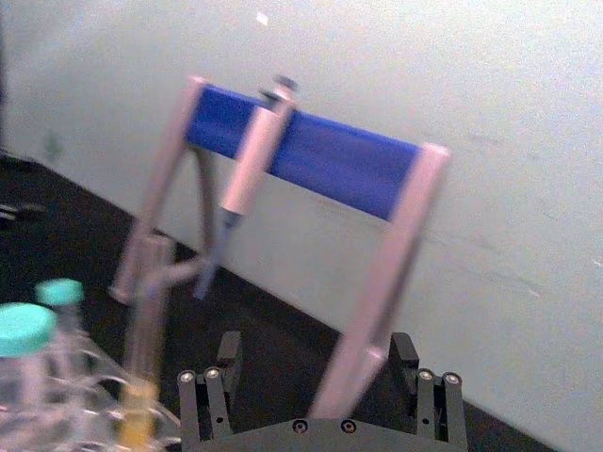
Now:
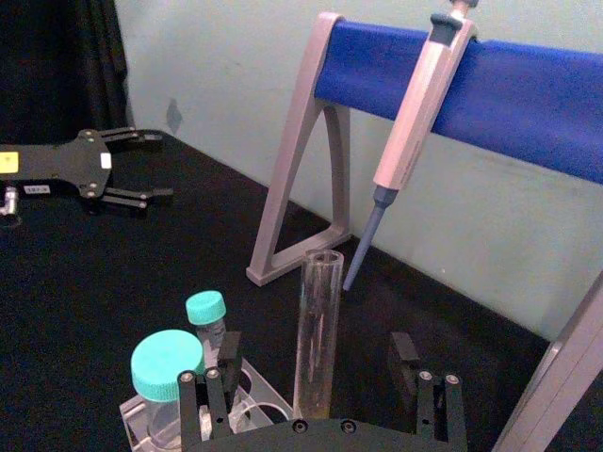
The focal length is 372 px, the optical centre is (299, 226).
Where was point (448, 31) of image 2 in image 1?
[272, 102]
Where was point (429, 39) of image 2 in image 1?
[264, 106]
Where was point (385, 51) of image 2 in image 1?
[240, 111]
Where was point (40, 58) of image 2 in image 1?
out of view
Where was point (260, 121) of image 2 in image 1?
[140, 159]
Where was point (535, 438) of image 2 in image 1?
[333, 405]
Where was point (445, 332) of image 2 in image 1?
[286, 343]
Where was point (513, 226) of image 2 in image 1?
[340, 256]
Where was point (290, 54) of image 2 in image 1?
[172, 104]
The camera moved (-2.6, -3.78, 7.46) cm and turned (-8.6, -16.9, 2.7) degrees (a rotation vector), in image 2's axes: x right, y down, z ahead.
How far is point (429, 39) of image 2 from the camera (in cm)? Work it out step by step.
Same point in image 1: (264, 106)
Lens distortion: small
Without the rotation = (264, 106) rotated by (8.6, 16.9, -2.7) degrees = (369, 37)
Shift in x = 369 − 429 = -60 px
Pixels from centre = 369 − 299 = 70 px
Depth = (focal length × move right − pixels from centre × move ahead) ÷ shift = (372 × (-2.6) − 70 × 7.46) ÷ (-60) = (-967.2 − 522.2) ÷ (-60) = -1489.4 ÷ (-60) = 24.8 cm
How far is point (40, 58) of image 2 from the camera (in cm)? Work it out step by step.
Same point in image 1: out of view, so can't triangulate
Depth ≈ 77.8 cm
